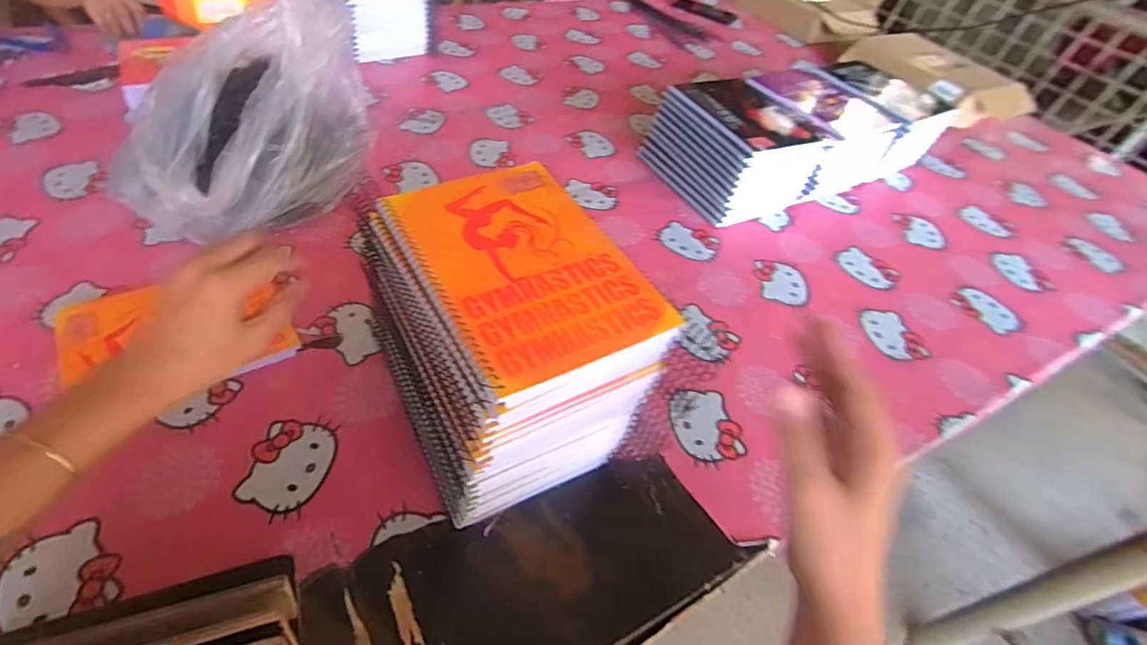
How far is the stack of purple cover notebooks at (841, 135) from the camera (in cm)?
92.8
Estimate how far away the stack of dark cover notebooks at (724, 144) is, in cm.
87.5
